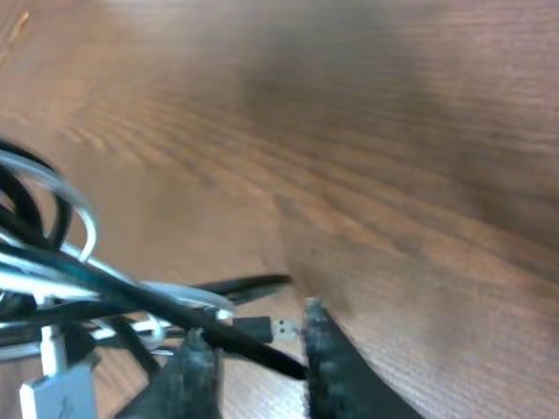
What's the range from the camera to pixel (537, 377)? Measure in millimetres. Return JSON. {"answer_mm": 179}
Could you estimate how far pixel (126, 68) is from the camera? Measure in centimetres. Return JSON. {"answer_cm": 45.6}
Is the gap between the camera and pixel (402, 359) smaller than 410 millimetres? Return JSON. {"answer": true}
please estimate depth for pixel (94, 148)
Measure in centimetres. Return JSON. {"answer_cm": 43.1}
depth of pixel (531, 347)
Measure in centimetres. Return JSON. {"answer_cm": 18.3}
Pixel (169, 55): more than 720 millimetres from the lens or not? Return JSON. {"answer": false}
